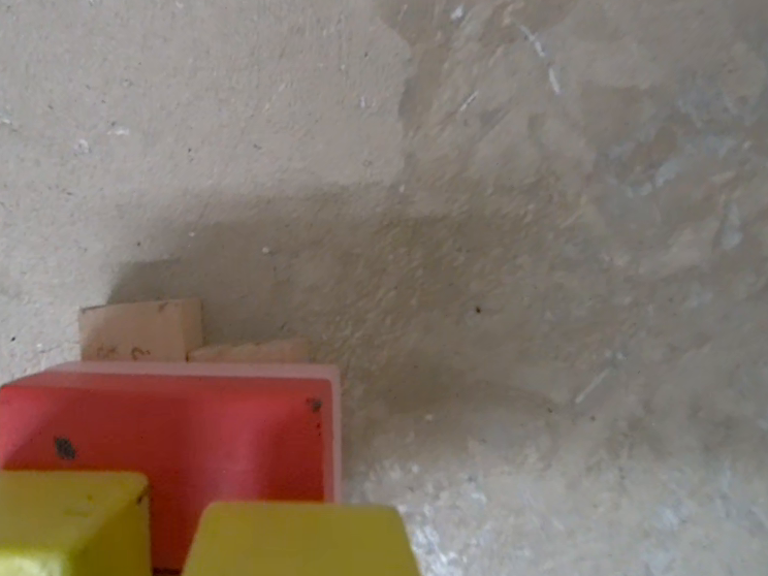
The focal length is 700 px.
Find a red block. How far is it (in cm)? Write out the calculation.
Location: (162, 439)
Endpoints: (0, 468), (338, 468)
Size in pixels = 338 - 0 = 338 px
Real size ≈ 6.1 cm
Distance = focal length * real size / size in pixels = 700 * 6.1 / 338 = 12.6 cm
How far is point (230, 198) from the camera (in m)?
0.166
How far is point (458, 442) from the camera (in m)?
0.155
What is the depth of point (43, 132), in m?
0.174
